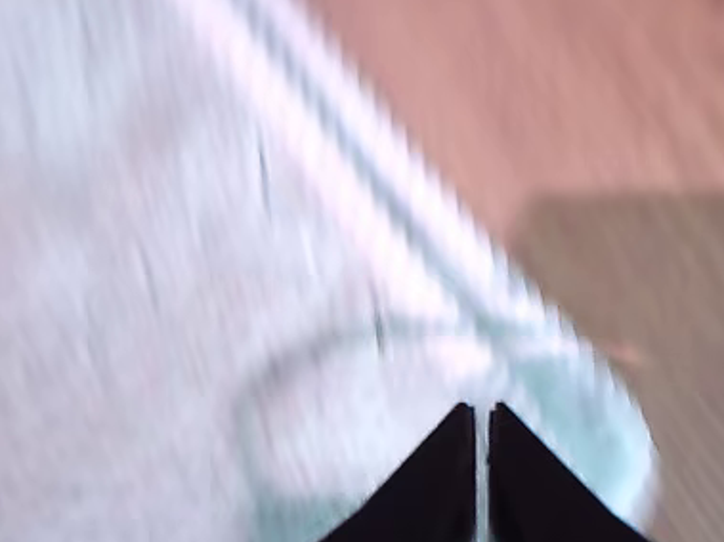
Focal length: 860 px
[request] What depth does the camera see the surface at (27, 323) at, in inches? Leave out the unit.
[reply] 8.3
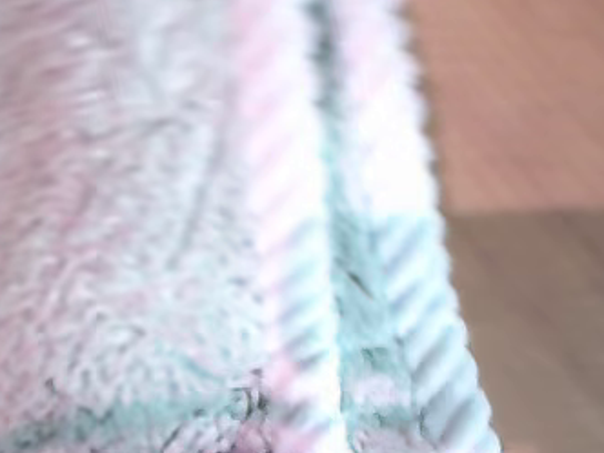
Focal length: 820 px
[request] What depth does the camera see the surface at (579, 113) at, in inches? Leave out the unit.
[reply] 5.1
